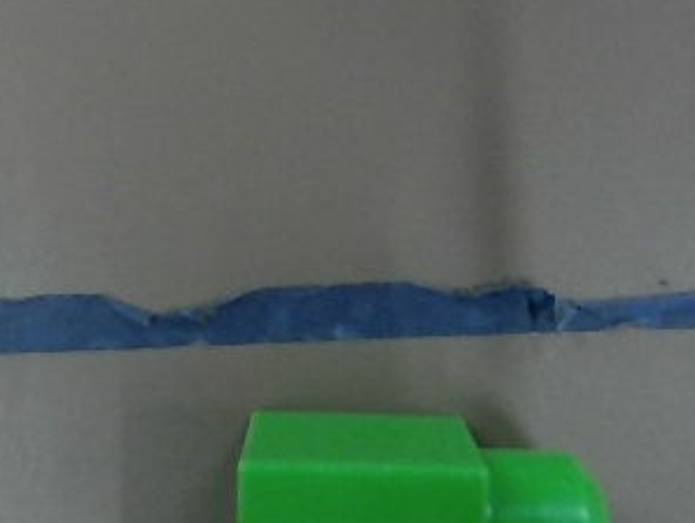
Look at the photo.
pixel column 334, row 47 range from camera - 188 millimeters
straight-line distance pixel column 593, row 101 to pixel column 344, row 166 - 45 millimeters
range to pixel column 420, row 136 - 190 millimeters
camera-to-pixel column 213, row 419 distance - 194 millimeters
